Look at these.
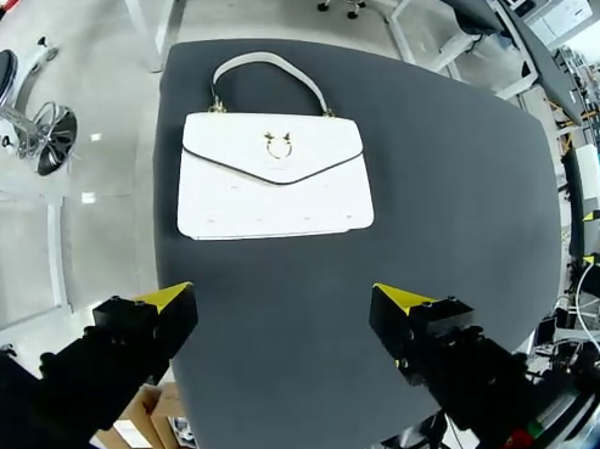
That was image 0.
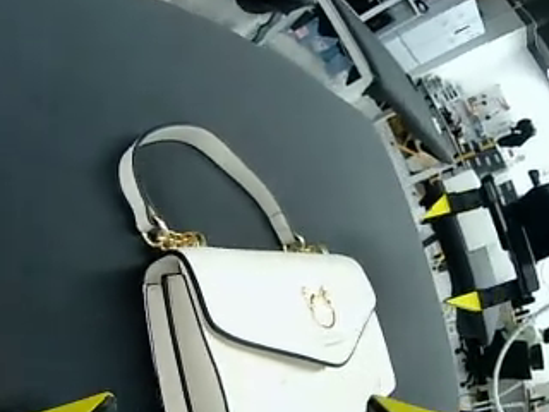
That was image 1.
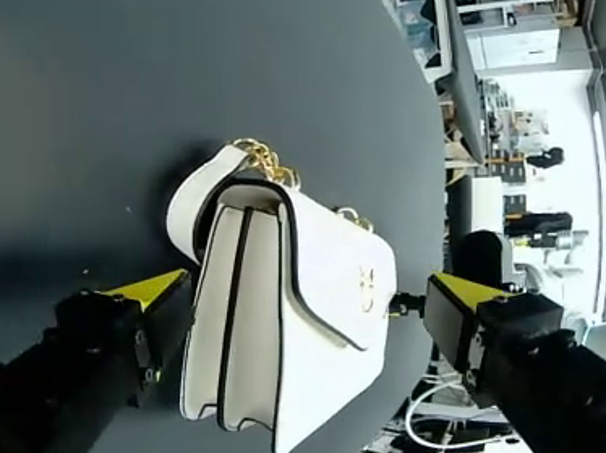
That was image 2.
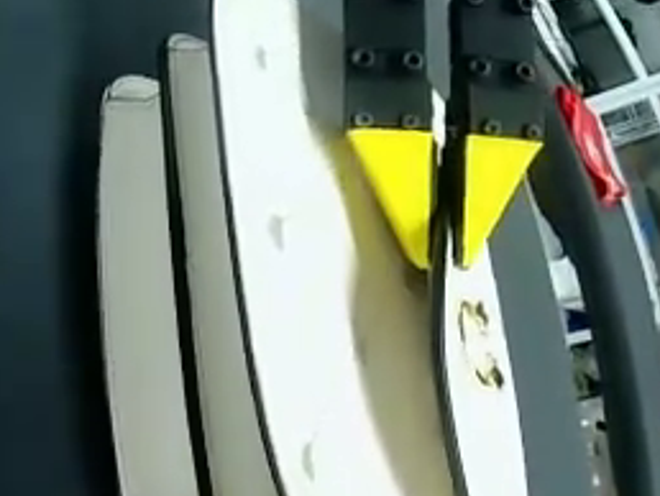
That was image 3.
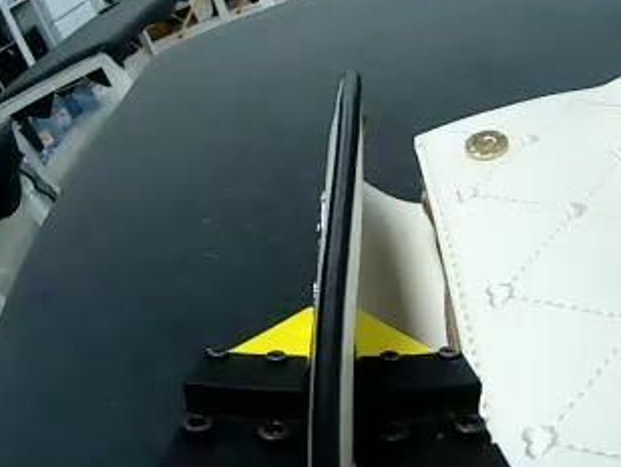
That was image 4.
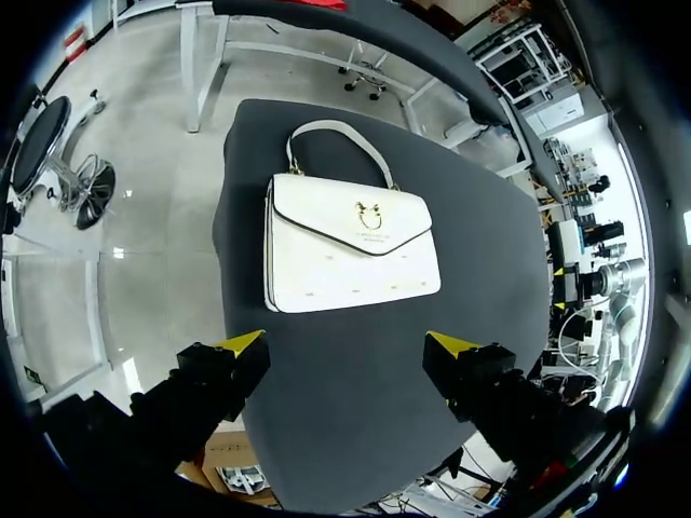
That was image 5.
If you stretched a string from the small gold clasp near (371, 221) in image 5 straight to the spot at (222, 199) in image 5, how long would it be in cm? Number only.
17.1
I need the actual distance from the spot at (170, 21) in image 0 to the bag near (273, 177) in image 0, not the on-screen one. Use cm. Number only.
148.4
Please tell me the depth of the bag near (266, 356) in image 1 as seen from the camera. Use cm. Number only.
18.6
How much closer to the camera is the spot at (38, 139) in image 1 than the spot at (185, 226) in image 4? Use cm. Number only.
10.4
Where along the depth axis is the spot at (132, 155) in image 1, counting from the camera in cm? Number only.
23.1
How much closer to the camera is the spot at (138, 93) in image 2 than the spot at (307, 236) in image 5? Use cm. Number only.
4.9
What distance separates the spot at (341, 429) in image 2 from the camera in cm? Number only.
37.1
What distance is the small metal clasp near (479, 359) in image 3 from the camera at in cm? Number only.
14.9
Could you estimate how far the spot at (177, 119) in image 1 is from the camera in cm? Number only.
30.2
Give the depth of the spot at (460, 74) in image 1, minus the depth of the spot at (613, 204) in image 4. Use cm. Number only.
498.3
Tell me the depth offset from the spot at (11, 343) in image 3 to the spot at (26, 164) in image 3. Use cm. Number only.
2.1
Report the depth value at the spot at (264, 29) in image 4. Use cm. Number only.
58.1
